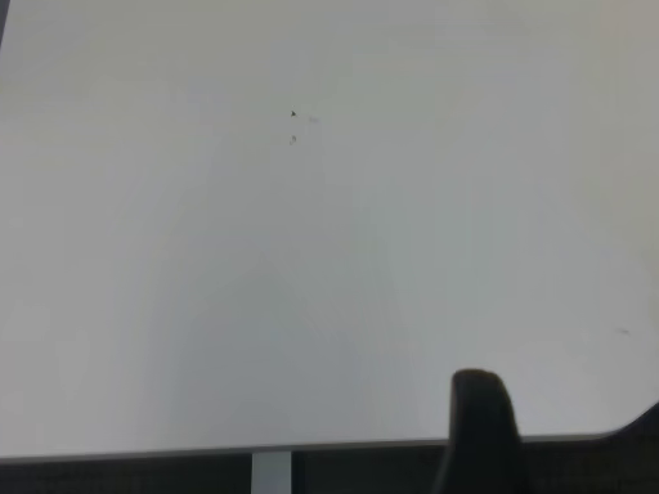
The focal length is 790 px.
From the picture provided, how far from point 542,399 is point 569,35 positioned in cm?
27.7

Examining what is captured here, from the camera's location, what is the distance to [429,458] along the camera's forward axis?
3.890 feet

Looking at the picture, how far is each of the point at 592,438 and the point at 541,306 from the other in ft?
0.271

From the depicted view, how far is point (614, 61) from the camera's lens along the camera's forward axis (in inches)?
22.18

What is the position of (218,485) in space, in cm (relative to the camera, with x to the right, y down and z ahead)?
(-16.4, 35.4, 118.2)

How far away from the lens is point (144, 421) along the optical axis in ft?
1.531

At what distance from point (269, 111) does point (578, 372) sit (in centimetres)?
27.2

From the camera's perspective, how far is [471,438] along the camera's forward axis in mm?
101

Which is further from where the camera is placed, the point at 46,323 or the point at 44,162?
the point at 44,162

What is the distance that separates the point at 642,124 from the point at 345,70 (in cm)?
21.1

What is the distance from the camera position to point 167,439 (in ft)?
1.514

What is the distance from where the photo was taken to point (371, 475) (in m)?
1.179

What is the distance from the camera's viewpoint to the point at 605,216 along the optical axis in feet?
1.670

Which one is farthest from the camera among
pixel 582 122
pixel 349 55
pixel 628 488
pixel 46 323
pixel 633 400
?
pixel 628 488

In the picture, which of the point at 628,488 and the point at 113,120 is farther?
the point at 628,488

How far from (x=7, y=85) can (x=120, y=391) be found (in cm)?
25.1

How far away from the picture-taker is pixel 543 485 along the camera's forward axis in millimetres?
1141

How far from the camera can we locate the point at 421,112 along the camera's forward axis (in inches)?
21.75

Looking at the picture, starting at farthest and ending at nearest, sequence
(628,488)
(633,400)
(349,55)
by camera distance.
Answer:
(628,488)
(349,55)
(633,400)

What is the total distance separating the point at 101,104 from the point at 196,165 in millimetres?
87

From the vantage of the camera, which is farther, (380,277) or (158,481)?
(158,481)

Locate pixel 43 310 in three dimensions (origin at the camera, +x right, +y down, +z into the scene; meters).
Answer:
(-0.177, 0.040, 0.501)

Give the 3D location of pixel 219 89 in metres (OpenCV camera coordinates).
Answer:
(-0.079, -0.113, 0.570)
